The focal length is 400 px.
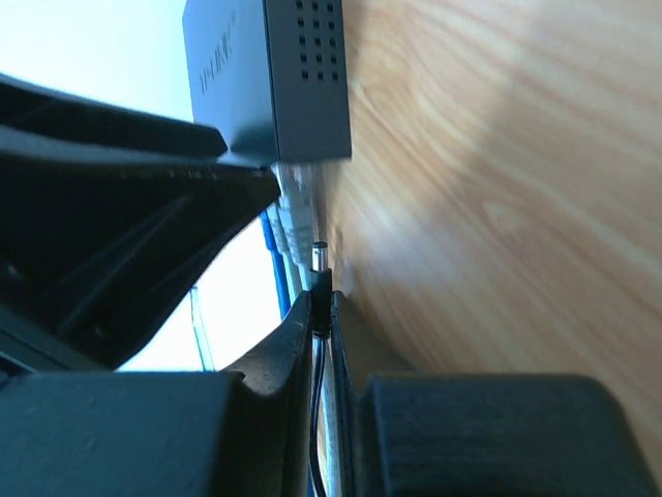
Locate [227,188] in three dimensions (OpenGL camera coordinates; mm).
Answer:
(-31, 18, -126)

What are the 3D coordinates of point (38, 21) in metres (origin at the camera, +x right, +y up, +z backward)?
(-0.270, 0.211, -0.371)

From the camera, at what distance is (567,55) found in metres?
0.062

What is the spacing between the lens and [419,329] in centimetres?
10.8

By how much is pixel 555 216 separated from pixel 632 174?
0.044 ft

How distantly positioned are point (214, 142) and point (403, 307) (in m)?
0.106

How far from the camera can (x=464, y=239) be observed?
8.8 centimetres

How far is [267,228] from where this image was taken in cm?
17.5

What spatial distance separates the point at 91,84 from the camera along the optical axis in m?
0.416

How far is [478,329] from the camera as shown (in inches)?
3.46

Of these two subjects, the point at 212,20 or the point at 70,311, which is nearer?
the point at 70,311

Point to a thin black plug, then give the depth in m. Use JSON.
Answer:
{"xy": [319, 255], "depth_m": 0.135}

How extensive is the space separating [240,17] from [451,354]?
0.122m

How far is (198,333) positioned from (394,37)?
63.9 cm

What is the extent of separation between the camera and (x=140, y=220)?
4.34 inches

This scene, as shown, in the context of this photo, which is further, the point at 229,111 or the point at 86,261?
the point at 229,111

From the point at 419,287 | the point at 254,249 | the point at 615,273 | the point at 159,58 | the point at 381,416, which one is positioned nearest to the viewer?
the point at 381,416

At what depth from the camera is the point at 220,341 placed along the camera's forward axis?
1.481ft
